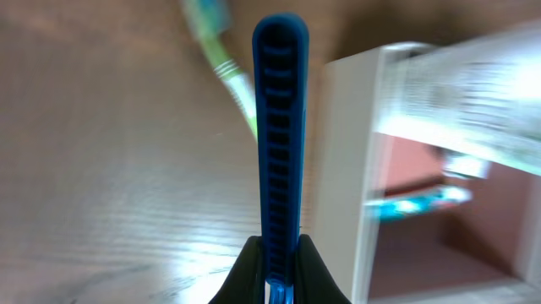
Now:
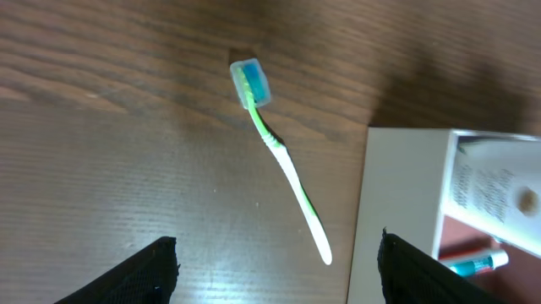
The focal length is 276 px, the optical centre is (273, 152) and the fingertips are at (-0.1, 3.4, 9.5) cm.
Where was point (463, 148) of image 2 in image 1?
[397, 63]
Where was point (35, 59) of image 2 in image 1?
out of view
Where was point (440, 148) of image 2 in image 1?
[373, 68]
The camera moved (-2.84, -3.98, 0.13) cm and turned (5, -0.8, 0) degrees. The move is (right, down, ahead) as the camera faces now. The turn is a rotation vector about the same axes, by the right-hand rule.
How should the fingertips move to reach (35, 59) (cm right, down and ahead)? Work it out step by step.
Match in image 1: out of view, so can't triangulate
Depth by eye ≈ 18.4 cm
Right of the camera ≈ -16.1 cm
Down from the camera ≈ -6.3 cm
Offset = (right, down, depth) − fingertips = (-16.1, -6.3, 18.4) − (-0.1, 3.4, 9.5) = (-16.0, -9.7, 8.9) cm
If I closed now, would that point be between the fingertips? no
